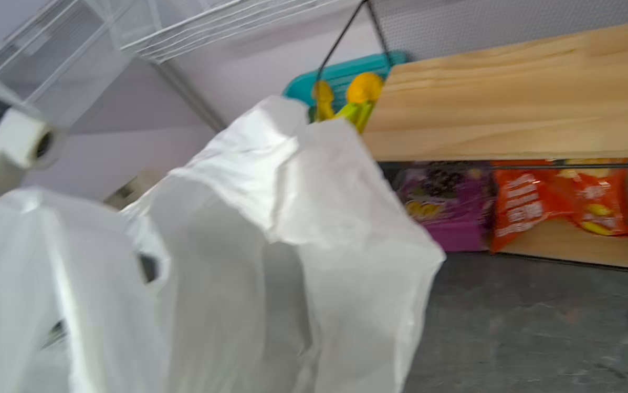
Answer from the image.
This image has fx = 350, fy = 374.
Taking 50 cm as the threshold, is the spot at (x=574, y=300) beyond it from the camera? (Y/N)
N
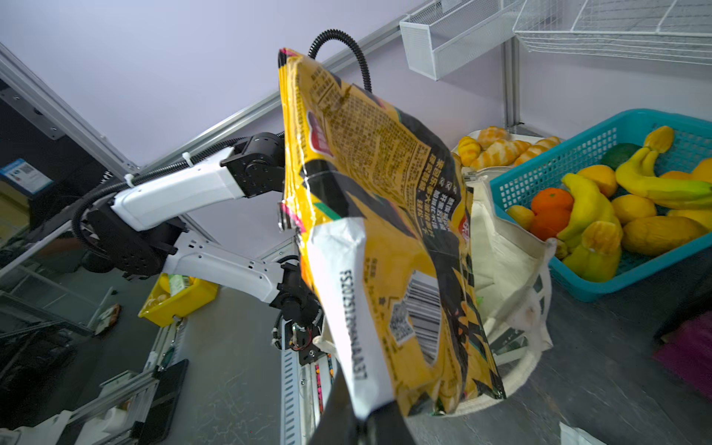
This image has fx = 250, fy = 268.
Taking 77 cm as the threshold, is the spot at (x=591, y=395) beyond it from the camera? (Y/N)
N
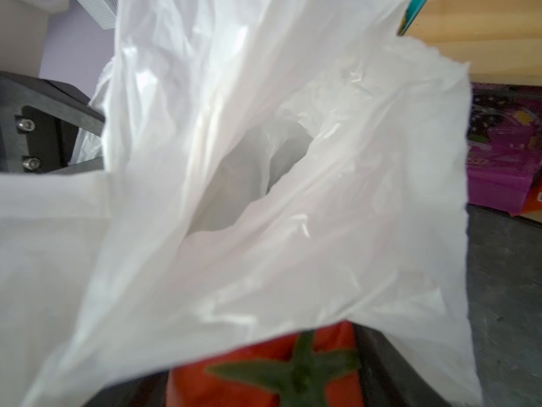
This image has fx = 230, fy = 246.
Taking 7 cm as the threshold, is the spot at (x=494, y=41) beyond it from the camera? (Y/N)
Y
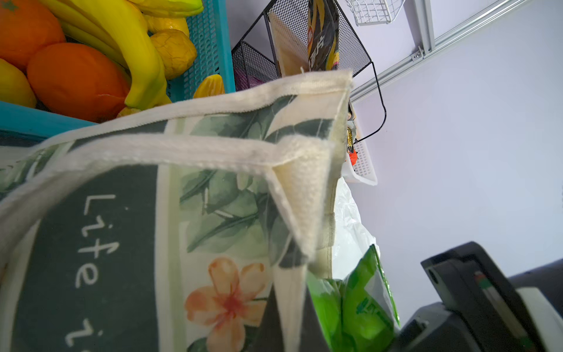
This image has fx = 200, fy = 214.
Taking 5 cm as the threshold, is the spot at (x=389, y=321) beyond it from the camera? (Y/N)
Y
